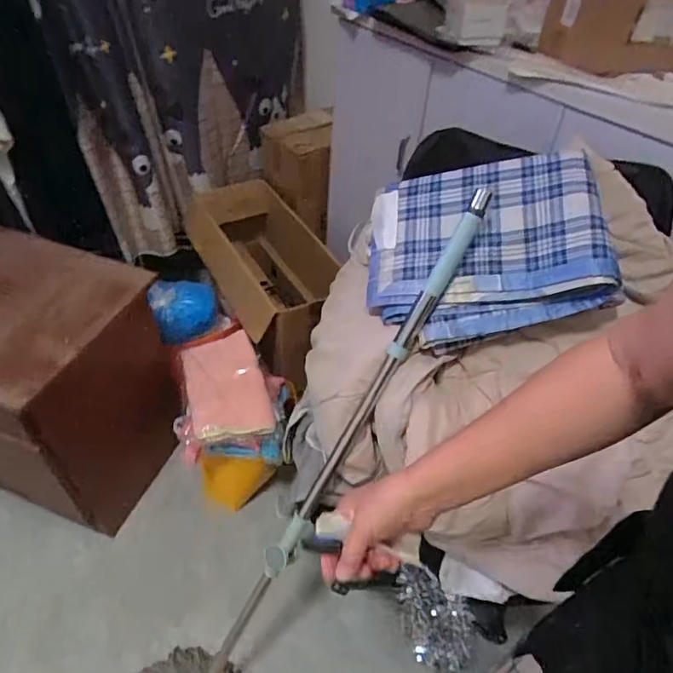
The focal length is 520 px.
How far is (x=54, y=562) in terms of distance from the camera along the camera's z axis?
121.8 cm

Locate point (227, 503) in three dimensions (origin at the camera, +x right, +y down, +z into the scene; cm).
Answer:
(-27.8, 42.6, 133.5)

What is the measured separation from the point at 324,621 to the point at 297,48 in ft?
5.011

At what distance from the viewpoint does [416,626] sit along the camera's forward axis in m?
1.001

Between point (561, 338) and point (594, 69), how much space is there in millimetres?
538

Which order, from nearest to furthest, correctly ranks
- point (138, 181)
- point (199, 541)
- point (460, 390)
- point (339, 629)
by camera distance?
point (460, 390) → point (339, 629) → point (199, 541) → point (138, 181)

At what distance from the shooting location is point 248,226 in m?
1.678

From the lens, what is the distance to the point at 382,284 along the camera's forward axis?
87.6 cm

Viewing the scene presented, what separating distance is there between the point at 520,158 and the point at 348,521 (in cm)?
67.1

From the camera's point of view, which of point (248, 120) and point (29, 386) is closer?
point (29, 386)

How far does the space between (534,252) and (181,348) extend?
0.930 metres

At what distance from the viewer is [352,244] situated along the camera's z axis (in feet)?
3.493

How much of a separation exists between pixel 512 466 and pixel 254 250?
1328 mm

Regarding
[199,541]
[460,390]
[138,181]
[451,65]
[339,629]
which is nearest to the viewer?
[460,390]

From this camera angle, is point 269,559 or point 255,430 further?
point 255,430

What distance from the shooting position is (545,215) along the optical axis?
0.817 metres

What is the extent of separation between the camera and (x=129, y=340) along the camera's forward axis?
51.17 inches

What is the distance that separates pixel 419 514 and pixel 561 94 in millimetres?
845

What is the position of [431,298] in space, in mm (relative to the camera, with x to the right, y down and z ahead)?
(151, -60, 831)

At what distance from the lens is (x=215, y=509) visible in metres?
1.321

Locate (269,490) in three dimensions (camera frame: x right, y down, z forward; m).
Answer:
(-0.174, 0.400, 1.356)

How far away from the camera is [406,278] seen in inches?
34.13

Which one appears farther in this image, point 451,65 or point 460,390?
point 451,65
